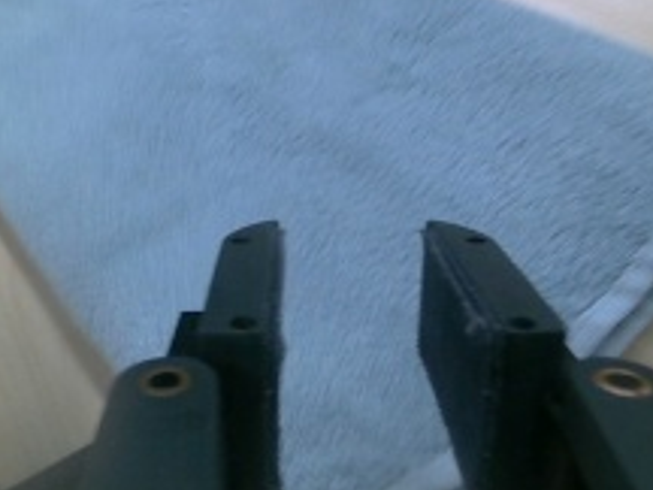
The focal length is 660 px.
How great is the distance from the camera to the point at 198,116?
25.2 cm

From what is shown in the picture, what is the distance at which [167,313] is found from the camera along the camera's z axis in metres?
0.195

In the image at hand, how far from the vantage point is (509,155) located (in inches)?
8.37

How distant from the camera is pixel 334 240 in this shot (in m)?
0.203

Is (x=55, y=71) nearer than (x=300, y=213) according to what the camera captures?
No

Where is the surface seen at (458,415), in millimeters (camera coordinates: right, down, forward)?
(17, 22, 87)

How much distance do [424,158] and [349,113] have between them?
3.7 cm

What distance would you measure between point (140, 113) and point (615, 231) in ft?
0.579

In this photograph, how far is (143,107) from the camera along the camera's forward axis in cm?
26.0

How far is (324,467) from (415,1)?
19.4 centimetres

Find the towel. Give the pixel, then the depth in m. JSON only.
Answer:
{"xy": [306, 86], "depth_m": 0.255}

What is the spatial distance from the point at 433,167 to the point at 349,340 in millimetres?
69

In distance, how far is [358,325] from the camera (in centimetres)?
18.2

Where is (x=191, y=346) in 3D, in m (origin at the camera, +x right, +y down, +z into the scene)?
(-0.016, 0.012, 0.077)

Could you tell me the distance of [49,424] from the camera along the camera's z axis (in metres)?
0.188

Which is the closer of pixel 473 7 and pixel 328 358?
pixel 328 358

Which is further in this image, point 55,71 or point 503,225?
point 55,71

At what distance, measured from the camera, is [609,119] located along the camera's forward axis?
21.0cm
